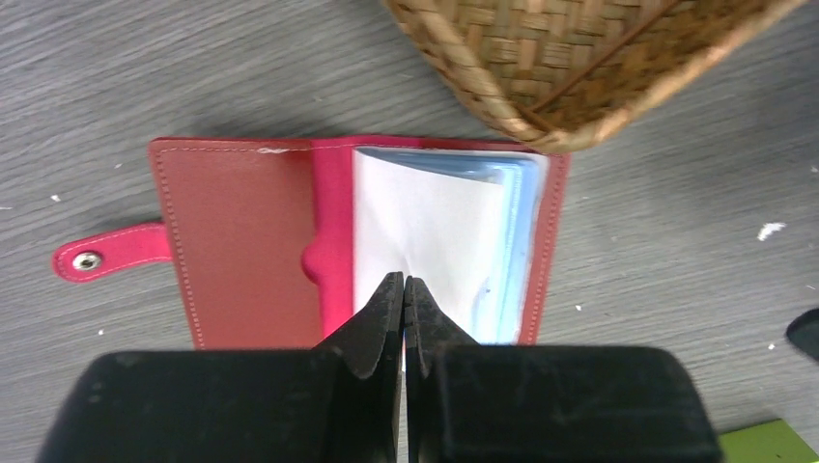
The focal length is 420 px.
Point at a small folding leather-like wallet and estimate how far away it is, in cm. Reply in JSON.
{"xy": [299, 216], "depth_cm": 16.8}
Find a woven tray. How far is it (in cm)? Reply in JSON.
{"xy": [558, 67], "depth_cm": 14.9}
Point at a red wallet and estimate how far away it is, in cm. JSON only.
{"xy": [254, 233], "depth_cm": 16.9}
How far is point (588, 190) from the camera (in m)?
0.17
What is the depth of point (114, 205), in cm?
18.4
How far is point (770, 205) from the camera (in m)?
0.17
